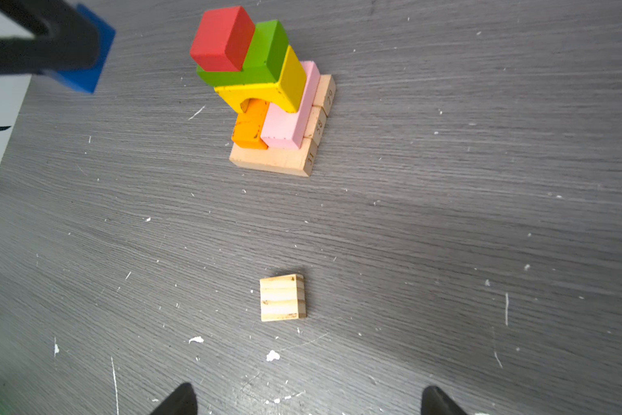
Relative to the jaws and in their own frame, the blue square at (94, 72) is ninety-five millimetres left, ninety-six millimetres up and eighty-three millimetres forward.
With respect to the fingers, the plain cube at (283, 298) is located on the left.
